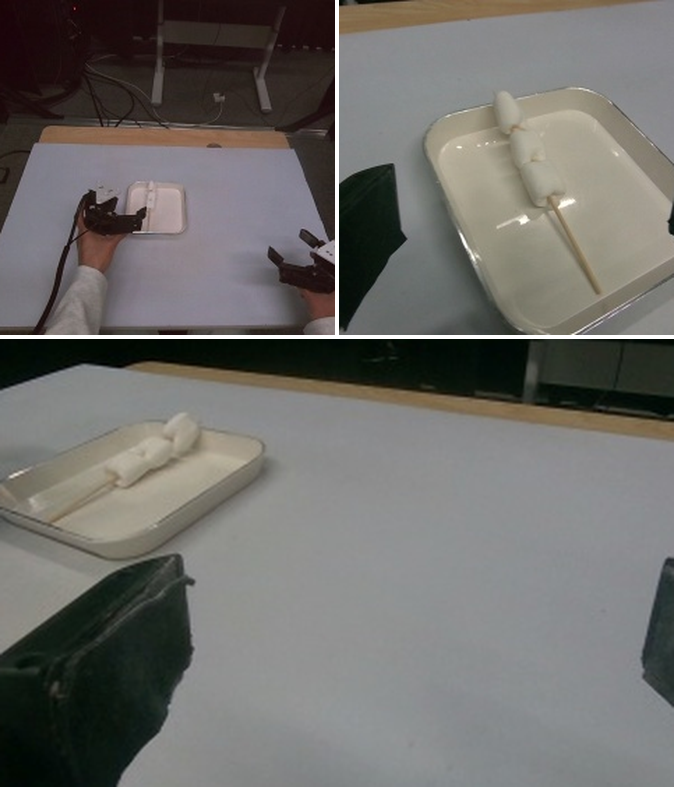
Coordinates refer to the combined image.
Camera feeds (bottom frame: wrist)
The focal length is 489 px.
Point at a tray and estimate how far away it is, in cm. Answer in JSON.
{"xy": [215, 487], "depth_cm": 31.6}
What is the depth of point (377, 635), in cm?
22.8
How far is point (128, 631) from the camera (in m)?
0.068
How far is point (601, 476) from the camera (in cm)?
33.8
